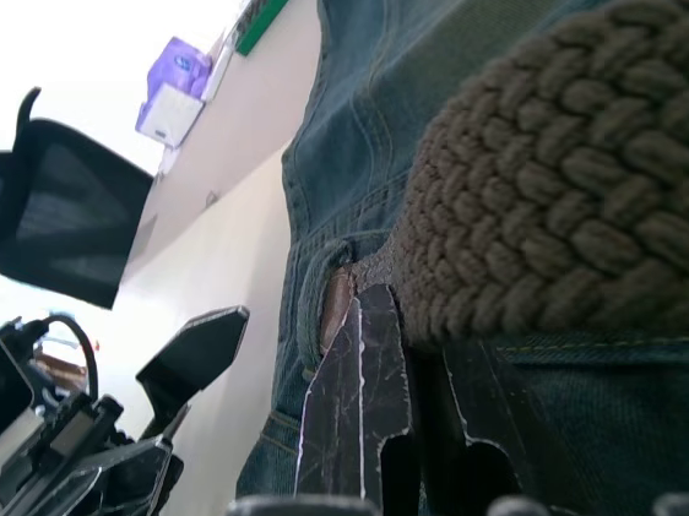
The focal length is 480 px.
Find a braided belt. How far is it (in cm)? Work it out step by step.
Position in the image: (565, 199)
Opposite edges: (572, 15), (583, 328)
Size in pixels = sqrt((583 - 572)^2 + (328 - 15)^2) = 313 px
Actual size: about 4.0 cm
Depth = focal length * actual size / size in pixels = 480 * 4.0 / 313 = 6.1 cm
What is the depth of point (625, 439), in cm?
10.1
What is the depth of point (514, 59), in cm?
6.4
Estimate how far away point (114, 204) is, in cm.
99.2
